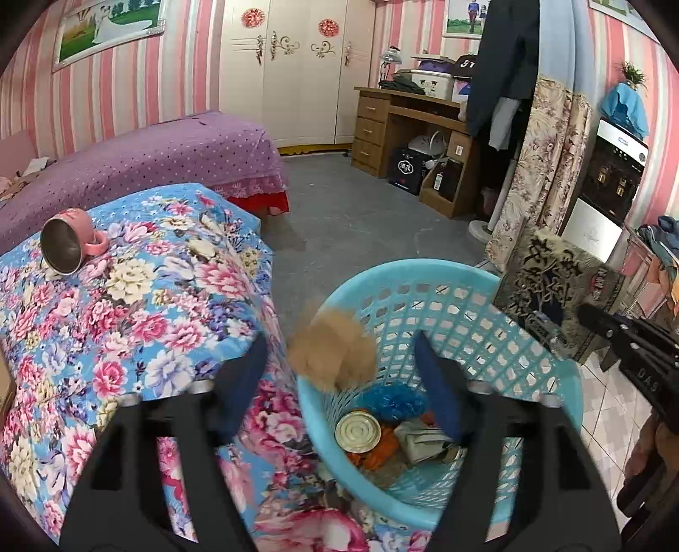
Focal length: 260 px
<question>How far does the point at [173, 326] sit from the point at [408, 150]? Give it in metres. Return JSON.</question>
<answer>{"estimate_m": 1.93}</answer>
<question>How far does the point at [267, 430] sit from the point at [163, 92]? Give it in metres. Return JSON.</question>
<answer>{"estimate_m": 3.00}</answer>
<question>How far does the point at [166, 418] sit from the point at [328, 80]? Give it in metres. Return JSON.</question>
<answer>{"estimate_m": 2.79}</answer>
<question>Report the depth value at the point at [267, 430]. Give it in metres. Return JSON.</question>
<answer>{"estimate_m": 0.13}</answer>
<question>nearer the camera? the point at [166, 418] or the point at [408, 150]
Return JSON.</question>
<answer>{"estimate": "point at [166, 418]"}</answer>
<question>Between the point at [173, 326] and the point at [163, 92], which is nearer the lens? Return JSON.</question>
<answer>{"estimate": "point at [173, 326]"}</answer>
